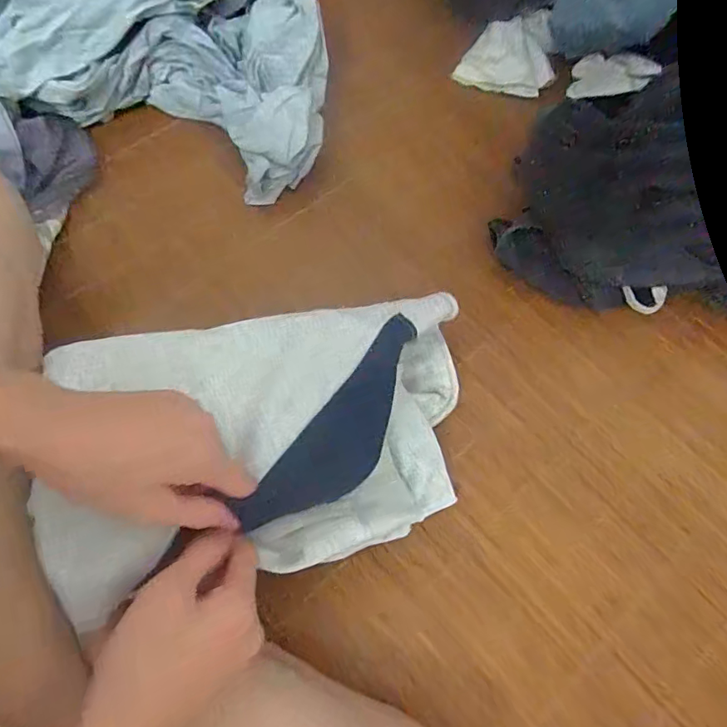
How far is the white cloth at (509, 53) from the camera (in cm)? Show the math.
Opposite edges: (451, 75), (555, 75)
True size ≈ 13.3 cm
Size in pixels = 555 - 451 = 104 px
Focal length ≈ 500 px
Depth = focal length × true size / size in pixels = 500 × 13.3 / 104 = 63.9 cm
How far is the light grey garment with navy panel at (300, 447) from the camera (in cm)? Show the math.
Opposite edges: (29, 505), (442, 449)
True size ≈ 33.2 cm
Size in pixels = √((442 - 29)² + (505 - 449)²) = 417 px
Depth = focal length × true size / size in pixels = 500 × 33.2 / 417 = 39.8 cm
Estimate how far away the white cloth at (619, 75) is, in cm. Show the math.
Opposite edges: (571, 77), (661, 71)
True size ≈ 11.3 cm
Size in pixels = √((661 - 571)² + (77 - 71)²) = 90 px
Depth = focal length × true size / size in pixels = 500 × 11.3 / 90 = 62.8 cm
